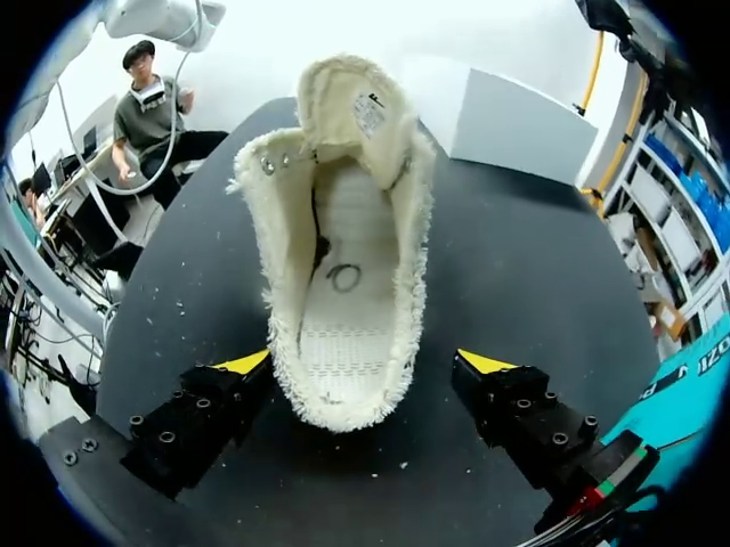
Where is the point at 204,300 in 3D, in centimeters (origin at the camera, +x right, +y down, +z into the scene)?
(-12.5, 2.4, 15.7)

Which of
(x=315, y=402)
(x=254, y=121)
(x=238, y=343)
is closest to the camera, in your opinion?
(x=315, y=402)

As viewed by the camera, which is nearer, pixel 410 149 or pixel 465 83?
pixel 410 149

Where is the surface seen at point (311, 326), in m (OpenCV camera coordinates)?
(-0.032, 0.034, 0.138)

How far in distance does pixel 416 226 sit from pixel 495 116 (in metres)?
0.28

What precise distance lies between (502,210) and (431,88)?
0.26 metres

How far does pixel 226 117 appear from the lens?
3.911ft

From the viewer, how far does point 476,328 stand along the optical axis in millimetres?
156

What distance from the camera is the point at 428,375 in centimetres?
13.7

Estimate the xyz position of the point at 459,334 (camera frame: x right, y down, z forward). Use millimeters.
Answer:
(65, 45, 153)

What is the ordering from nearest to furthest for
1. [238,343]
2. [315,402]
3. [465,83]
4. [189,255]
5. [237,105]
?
[315,402] < [238,343] < [189,255] < [465,83] < [237,105]

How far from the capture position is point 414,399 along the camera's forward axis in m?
0.13

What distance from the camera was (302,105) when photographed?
4.75 inches

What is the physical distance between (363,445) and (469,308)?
0.391ft

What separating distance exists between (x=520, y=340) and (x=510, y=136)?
11.29 inches

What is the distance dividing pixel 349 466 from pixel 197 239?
0.748ft

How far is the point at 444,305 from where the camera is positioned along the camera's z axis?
166 millimetres

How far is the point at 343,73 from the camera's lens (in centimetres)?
10.9

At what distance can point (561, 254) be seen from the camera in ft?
0.68

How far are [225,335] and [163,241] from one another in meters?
0.15

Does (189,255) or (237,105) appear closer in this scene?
(189,255)

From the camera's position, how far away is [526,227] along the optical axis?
22.7 centimetres

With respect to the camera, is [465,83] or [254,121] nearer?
[465,83]
